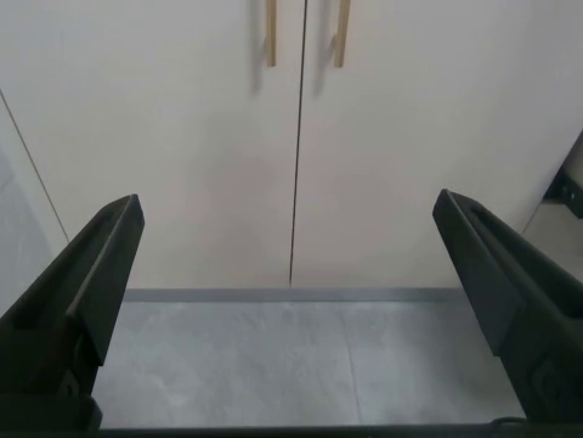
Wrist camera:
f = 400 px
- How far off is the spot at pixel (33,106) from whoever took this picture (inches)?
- 19.7 in
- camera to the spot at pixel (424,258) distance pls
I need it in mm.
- 763 mm
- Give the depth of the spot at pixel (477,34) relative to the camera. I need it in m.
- 0.489 m
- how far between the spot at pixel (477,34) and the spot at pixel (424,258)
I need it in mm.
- 403 mm
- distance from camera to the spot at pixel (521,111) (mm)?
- 563 mm
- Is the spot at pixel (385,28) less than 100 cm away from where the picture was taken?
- yes
